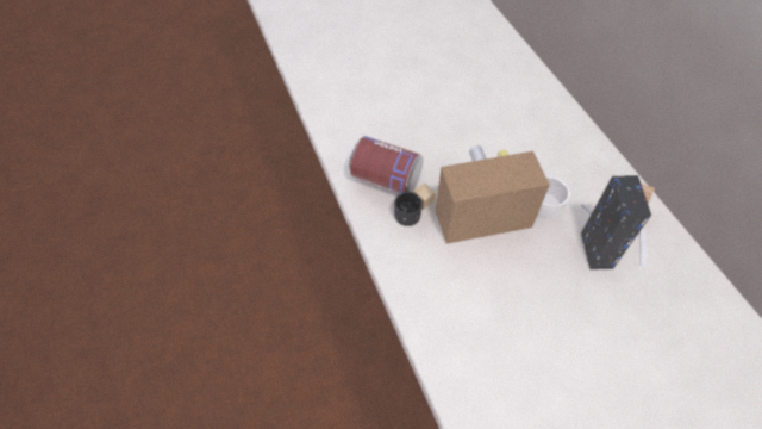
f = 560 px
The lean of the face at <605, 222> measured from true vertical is 0°.
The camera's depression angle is 56°.
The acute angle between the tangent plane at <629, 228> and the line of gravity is 0°.
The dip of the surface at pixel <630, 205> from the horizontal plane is 0°.
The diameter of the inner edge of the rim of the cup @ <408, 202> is 0.04 m.
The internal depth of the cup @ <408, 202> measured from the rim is 0.03 m.
